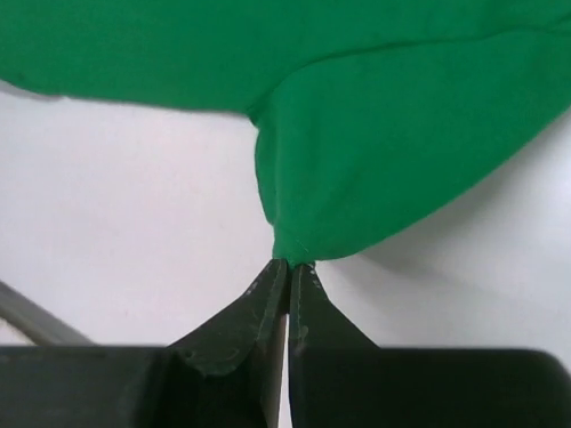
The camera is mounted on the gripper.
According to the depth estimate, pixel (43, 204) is 39.8 cm from the camera.
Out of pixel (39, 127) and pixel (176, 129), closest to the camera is pixel (176, 129).
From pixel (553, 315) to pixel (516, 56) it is 13.2 cm.
